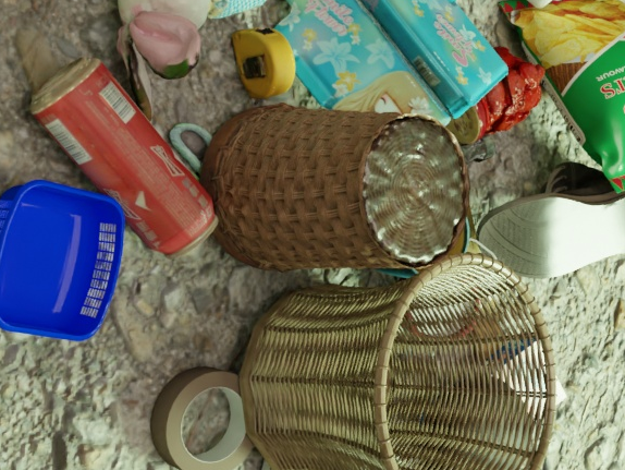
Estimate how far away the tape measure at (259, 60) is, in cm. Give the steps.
Opposite edges: (263, 29), (263, 99)
Physical span: about 6.3 cm
Apparent span = 99 - 29 = 70 px
Focal length: about 1000 px
Distance = focal length * physical span / apparent span = 1000 * 6.3 / 70 = 90.0 cm
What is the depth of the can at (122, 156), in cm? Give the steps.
Opposite edges: (54, 74), (195, 242)
Physical span: about 17.7 cm
Apparent span = sqrt((195 - 54)^2 + (242 - 74)^2) = 219 px
Distance = focal length * physical span / apparent span = 1000 * 17.7 / 219 = 80.8 cm
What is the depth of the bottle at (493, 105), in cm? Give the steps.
Opposite edges: (520, 58), (465, 144)
Physical span: about 10.8 cm
Apparent span = sqrt((520 - 465)^2 + (144 - 58)^2) = 102 px
Distance = focal length * physical span / apparent span = 1000 * 10.8 / 102 = 105.9 cm
